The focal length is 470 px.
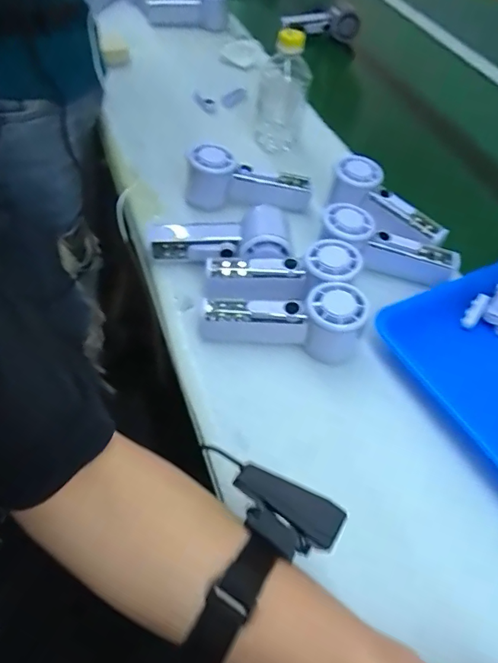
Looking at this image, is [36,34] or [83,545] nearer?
[83,545]

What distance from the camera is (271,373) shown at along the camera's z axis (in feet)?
1.44

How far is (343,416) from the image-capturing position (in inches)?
16.66

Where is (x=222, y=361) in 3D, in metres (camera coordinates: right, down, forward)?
(-0.025, 0.028, 0.442)

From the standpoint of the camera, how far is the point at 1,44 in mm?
521

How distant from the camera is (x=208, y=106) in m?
0.73

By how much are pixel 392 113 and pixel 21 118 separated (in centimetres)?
66.1

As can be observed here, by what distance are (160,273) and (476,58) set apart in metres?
0.90

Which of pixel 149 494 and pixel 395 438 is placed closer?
pixel 149 494

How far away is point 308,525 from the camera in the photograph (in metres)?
0.28

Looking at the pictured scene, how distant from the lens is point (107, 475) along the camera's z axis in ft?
0.99

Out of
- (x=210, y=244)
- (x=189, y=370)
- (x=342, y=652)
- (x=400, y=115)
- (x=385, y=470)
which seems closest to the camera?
(x=342, y=652)

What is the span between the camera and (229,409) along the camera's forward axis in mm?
412

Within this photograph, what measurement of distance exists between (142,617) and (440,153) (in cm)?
85.6

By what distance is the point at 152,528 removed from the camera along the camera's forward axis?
0.30 m

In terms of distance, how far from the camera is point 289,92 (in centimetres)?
63.4

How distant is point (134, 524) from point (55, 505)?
0.05 meters

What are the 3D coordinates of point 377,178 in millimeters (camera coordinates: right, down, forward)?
(153, -181, 560)

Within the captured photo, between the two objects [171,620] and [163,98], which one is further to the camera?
[163,98]

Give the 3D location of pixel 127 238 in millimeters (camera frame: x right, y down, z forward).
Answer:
(-153, -117, 595)

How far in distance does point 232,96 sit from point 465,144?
396 mm

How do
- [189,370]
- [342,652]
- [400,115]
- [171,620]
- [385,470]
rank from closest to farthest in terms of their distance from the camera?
[342,652] < [171,620] < [385,470] < [189,370] < [400,115]

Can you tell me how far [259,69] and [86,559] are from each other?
2.658ft
